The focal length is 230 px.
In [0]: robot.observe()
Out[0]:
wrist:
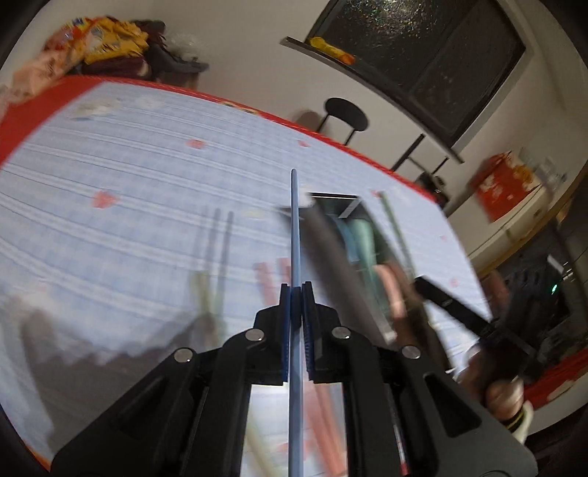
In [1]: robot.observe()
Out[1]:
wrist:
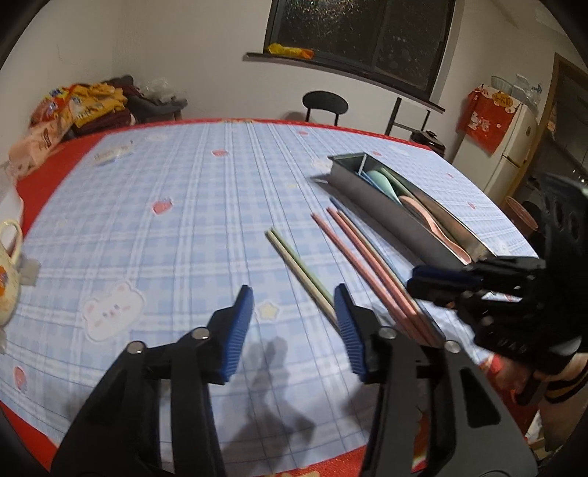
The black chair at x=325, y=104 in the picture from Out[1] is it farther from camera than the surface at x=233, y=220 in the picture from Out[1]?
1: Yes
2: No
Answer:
1: Yes
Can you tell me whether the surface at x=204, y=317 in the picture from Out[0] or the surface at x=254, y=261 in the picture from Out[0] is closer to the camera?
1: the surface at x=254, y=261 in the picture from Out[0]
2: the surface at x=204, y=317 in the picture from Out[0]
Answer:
2: the surface at x=204, y=317 in the picture from Out[0]
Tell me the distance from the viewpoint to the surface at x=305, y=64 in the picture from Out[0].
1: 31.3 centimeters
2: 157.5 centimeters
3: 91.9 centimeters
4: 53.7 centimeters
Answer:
3: 91.9 centimeters
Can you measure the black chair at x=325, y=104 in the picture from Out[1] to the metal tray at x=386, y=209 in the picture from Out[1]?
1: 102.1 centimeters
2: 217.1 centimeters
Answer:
1: 102.1 centimeters
